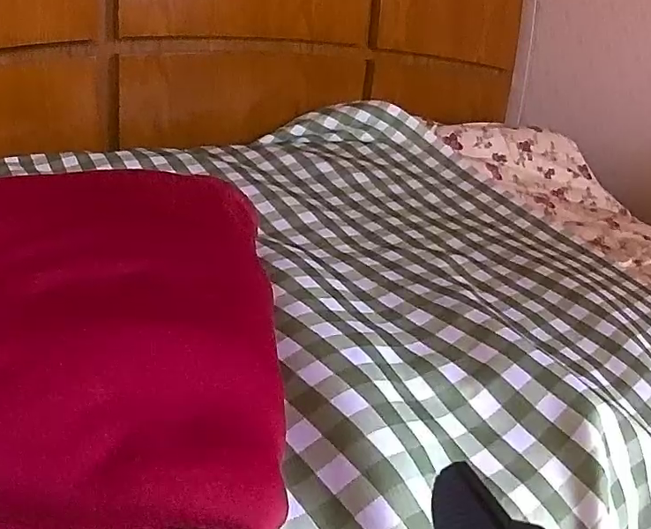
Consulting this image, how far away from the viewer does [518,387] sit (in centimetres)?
28.1

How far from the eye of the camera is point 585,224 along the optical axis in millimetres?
570

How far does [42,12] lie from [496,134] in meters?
0.573

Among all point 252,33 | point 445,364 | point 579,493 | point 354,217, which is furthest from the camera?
point 252,33

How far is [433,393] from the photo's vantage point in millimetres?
272

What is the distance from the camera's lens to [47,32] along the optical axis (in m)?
0.477

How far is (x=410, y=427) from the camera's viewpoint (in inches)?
9.37

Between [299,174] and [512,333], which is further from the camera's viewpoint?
[299,174]

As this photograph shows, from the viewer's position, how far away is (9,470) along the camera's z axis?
0.421ft

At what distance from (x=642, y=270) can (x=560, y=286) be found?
0.151 meters

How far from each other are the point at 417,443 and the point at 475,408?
5.4 cm

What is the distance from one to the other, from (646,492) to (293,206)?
0.355m

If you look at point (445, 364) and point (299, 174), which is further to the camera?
point (299, 174)

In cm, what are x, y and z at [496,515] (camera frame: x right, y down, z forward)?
(3.2, 4.3, 8.7)

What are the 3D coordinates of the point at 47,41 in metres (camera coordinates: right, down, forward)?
(-0.273, -0.241, 0.482)

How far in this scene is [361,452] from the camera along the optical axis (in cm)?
21.3

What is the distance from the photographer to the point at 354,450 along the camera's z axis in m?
0.214

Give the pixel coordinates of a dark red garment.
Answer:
(66,364)
